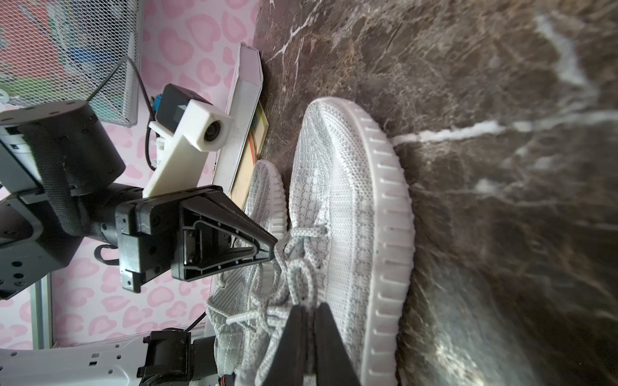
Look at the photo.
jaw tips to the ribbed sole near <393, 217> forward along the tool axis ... 3 cm.
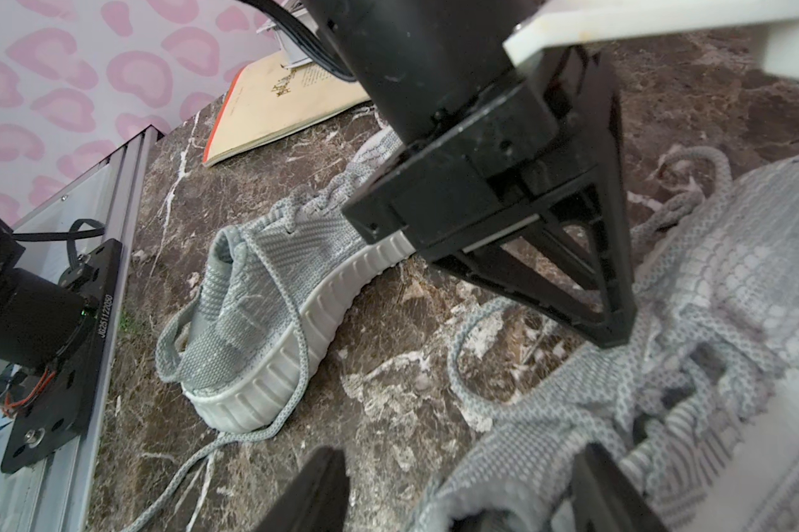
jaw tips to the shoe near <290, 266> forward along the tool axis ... 14 cm.
